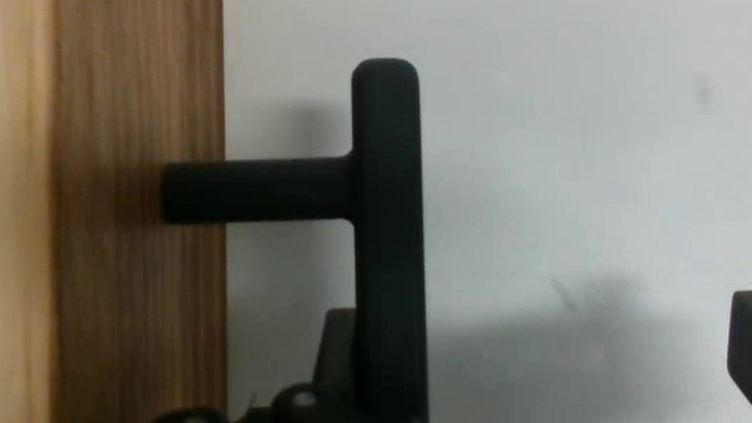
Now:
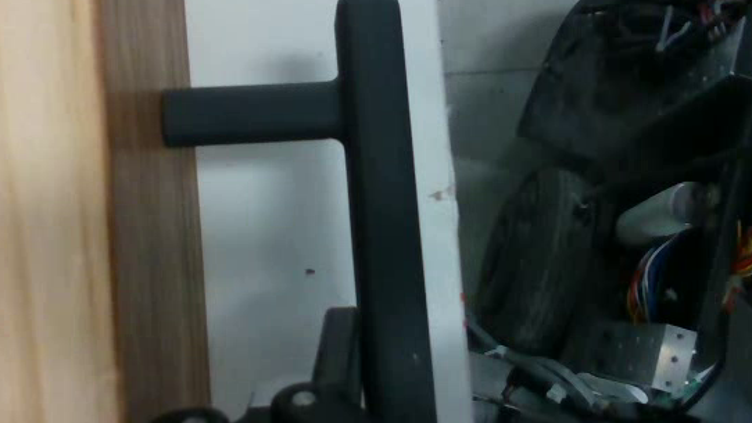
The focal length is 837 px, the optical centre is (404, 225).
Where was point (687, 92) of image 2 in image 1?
out of view
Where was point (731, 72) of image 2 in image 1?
out of view
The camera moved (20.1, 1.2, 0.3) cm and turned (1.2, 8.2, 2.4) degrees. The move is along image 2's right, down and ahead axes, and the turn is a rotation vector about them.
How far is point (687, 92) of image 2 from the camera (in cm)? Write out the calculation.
Match in image 1: out of view, so can't triangulate
Depth by eye ≈ 60.5 cm
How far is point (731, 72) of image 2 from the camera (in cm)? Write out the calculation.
Match in image 1: out of view, so can't triangulate
Depth by eye ≈ 54.3 cm
